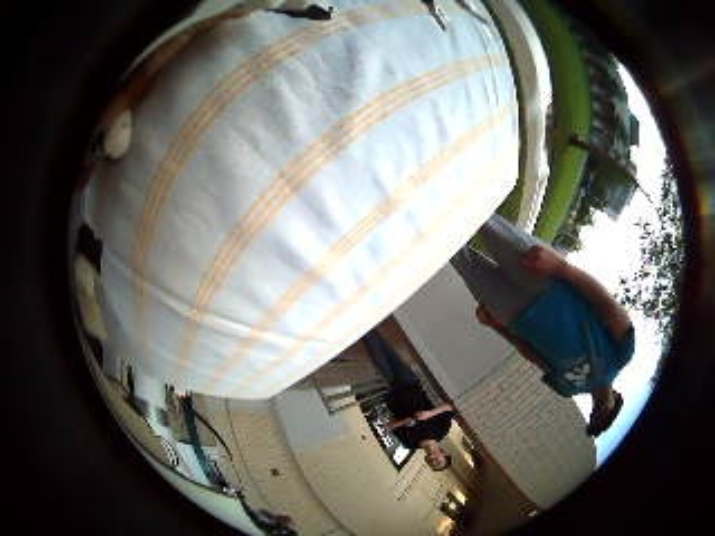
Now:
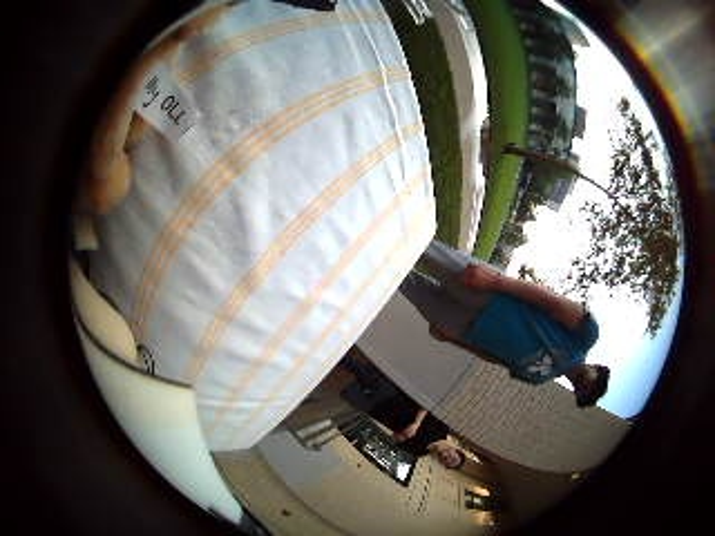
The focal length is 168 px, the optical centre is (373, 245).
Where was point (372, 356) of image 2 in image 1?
[407, 332]
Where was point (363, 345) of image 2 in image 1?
[400, 317]
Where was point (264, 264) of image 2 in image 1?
[364, 118]
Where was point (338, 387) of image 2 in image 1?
[369, 353]
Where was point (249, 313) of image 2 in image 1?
[324, 187]
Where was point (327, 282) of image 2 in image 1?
[421, 178]
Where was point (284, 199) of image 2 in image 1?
[398, 61]
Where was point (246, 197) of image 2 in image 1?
[362, 44]
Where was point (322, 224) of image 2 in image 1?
[428, 102]
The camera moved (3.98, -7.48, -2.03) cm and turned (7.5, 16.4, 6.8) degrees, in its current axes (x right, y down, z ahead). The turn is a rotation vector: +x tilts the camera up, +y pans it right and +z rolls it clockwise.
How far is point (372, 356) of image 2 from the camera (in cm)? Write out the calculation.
In image 1: (407, 332)
Lens distortion: too large to triangulate
Estimated depth ≈ 144.5 cm
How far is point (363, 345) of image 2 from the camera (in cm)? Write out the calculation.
In image 1: (400, 317)
Lens distortion: too large to triangulate
Estimated depth ≈ 154.0 cm
